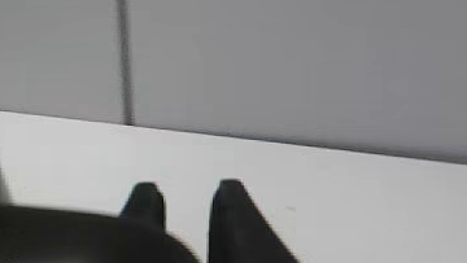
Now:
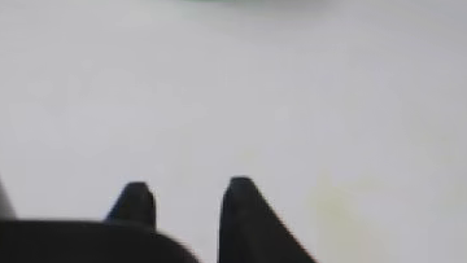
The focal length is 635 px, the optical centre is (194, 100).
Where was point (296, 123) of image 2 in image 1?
out of view
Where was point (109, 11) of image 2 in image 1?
out of view
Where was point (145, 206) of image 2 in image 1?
on the gripper
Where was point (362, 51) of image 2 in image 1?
out of view
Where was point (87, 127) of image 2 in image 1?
out of view
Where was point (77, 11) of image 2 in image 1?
out of view
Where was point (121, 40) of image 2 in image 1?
out of view
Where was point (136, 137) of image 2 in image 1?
out of view
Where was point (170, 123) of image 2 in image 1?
out of view
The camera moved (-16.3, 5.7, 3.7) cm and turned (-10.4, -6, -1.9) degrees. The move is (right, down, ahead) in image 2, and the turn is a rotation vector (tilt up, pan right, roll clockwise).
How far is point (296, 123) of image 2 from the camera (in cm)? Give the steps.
In image 1: out of view, so can't triangulate
Depth ≈ 20.6 cm
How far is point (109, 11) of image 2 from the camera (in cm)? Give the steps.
In image 1: out of view, so can't triangulate
Depth ≈ 25.9 cm
